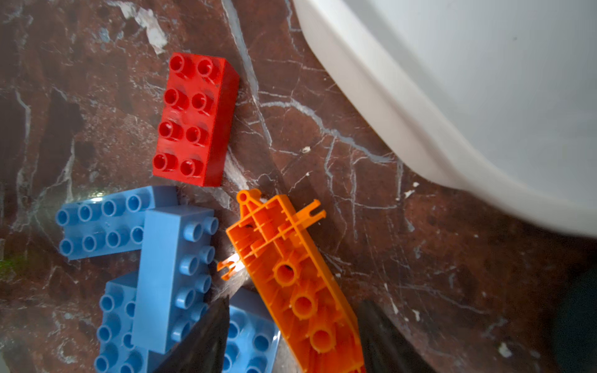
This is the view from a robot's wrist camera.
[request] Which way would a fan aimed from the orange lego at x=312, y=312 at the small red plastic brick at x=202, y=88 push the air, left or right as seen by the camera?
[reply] Left
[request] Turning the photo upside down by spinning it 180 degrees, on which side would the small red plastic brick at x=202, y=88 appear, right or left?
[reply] Right
